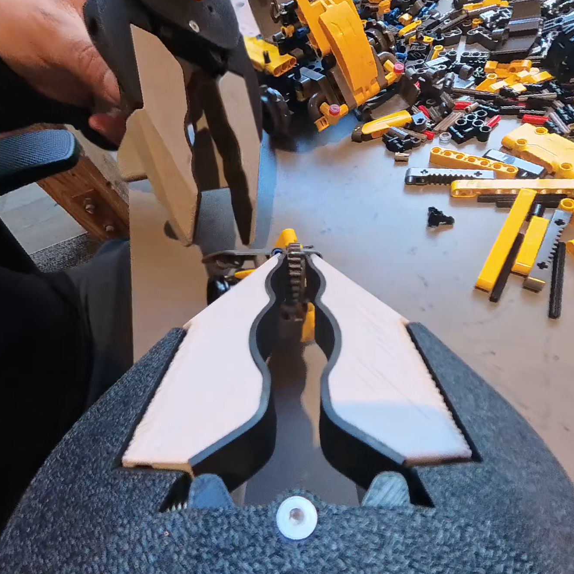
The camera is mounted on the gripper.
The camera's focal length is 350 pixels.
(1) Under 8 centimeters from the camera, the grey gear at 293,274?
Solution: No
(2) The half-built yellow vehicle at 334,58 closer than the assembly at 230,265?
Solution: No
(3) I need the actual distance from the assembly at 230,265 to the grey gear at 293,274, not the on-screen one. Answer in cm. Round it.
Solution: The vector from the assembly at 230,265 to the grey gear at 293,274 has a length of 5 centimeters.
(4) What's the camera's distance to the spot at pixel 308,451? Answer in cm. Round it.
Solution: Along the camera's viewing axis, the spot at pixel 308,451 is 16 centimeters out.
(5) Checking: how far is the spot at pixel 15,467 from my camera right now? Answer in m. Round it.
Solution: The z-distance from the camera to the spot at pixel 15,467 is 0.23 meters.
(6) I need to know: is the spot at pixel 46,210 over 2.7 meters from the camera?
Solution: No
